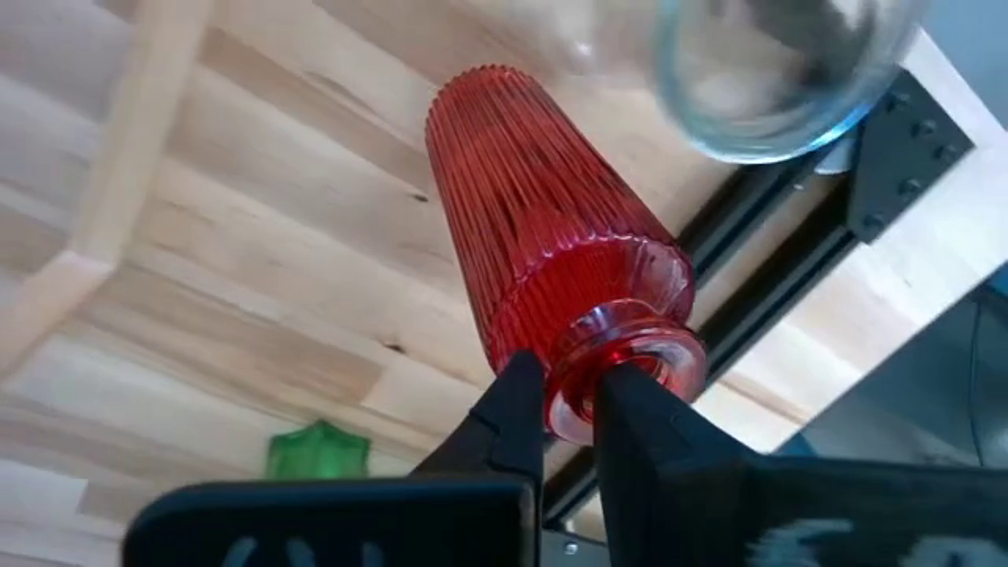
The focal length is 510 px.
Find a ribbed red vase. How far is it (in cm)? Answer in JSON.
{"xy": [544, 254], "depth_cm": 10.8}
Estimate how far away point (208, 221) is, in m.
0.232
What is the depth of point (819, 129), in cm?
20.3
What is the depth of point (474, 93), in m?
0.178
